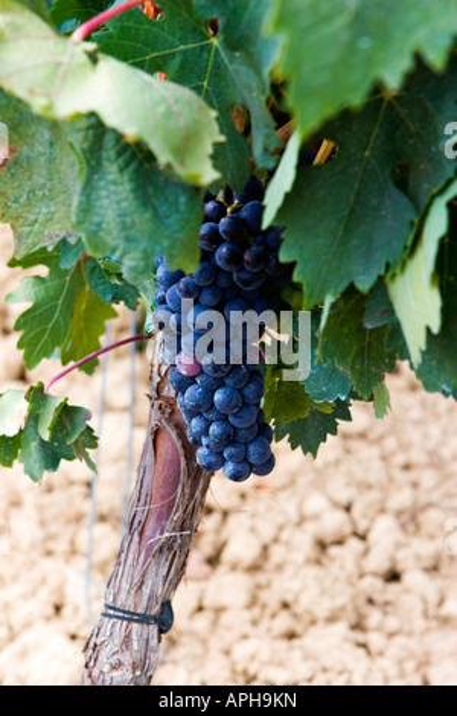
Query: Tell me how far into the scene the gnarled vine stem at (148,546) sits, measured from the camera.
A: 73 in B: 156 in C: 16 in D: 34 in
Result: D
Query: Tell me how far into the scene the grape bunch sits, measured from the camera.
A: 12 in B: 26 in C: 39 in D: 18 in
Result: B
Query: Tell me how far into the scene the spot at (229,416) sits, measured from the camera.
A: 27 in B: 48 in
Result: A
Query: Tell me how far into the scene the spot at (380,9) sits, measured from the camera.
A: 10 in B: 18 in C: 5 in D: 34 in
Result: B
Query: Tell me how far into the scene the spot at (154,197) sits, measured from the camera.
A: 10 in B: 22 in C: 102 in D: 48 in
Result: B
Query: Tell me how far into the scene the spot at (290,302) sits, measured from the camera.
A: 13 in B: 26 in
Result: B
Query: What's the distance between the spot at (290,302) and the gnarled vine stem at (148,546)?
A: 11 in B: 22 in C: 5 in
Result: A
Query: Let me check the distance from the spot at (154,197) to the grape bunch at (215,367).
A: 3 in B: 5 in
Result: B
